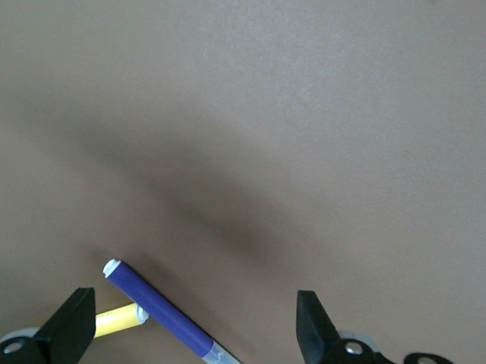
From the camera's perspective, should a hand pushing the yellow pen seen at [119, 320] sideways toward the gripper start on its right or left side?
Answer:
left
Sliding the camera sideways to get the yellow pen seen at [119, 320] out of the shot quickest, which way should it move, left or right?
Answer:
right
